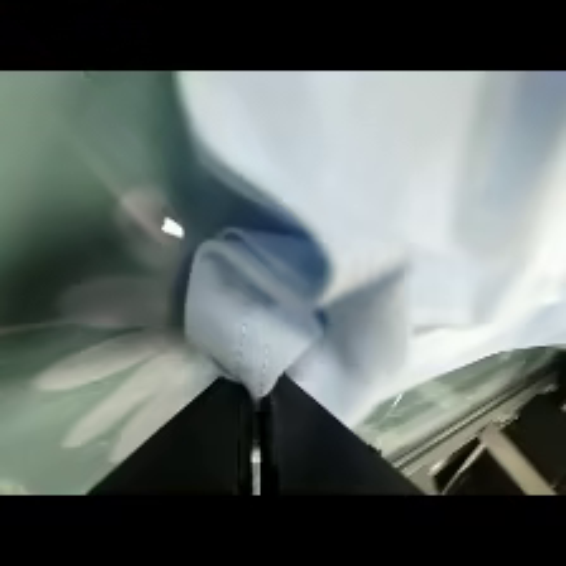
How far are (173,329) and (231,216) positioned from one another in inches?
1.37

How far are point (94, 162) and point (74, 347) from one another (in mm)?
48

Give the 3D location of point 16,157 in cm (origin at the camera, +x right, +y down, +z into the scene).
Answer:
(-4.1, -2.3, 10.2)

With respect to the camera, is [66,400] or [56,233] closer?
[56,233]

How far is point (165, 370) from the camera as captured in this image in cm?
16.6

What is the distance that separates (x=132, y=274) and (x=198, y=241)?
1.7 centimetres

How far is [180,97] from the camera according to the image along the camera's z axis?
0.114m

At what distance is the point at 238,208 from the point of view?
0.143 m

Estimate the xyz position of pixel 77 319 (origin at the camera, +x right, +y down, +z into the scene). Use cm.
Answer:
(-4.1, 0.6, 13.4)

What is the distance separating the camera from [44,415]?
0.148 m

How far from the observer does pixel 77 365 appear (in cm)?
14.4

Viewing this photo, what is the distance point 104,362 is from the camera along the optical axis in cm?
14.9

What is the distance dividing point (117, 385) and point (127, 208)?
5.5 centimetres

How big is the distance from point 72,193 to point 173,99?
0.084 ft

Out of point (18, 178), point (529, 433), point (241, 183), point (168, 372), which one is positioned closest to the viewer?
point (18, 178)

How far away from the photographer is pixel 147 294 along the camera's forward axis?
0.143m

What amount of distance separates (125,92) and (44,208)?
0.026 meters

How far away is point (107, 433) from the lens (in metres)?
0.169

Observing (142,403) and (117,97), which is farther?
(142,403)

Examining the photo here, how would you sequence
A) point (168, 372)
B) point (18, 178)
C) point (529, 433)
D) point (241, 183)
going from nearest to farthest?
1. point (18, 178)
2. point (241, 183)
3. point (168, 372)
4. point (529, 433)

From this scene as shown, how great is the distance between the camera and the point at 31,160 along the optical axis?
0.104 metres

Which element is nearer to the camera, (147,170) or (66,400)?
(147,170)

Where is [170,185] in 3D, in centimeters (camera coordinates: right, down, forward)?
(-1.9, -2.2, 12.6)
